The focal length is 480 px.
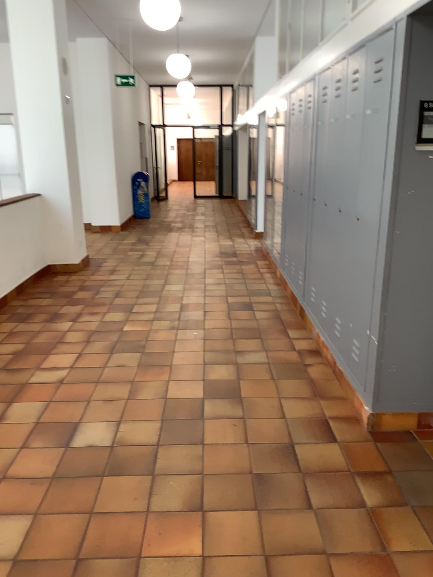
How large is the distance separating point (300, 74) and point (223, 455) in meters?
3.62

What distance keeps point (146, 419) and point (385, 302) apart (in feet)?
5.06

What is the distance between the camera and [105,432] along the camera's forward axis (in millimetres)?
2746

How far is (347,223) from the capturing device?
10.2 feet

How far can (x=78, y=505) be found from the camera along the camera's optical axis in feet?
7.19

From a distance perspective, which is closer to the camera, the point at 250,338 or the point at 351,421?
the point at 351,421

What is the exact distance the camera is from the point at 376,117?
2.58m

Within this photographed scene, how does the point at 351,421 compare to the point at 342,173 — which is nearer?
the point at 351,421

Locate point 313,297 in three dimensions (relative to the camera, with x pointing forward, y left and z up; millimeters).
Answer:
(4129, -842, -132)

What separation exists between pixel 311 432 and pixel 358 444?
263 millimetres

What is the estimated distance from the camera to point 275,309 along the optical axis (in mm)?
4848

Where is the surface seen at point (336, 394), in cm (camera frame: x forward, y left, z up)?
(318, -80, -75)

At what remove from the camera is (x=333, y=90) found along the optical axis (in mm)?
3395

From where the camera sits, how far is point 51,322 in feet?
14.7

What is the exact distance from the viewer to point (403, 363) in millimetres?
2680

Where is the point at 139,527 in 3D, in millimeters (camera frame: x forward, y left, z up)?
(2064, 326, -1055)

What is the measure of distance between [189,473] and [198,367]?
1.22 m

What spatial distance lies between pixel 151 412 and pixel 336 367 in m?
1.37

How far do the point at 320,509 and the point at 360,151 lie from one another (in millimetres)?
1962

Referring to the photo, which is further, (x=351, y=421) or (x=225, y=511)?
(x=351, y=421)

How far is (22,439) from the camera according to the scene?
106 inches

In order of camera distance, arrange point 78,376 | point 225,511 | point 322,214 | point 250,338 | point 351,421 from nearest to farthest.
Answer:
point 225,511 < point 351,421 < point 78,376 < point 322,214 < point 250,338

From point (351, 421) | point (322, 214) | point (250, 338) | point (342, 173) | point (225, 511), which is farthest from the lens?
point (250, 338)
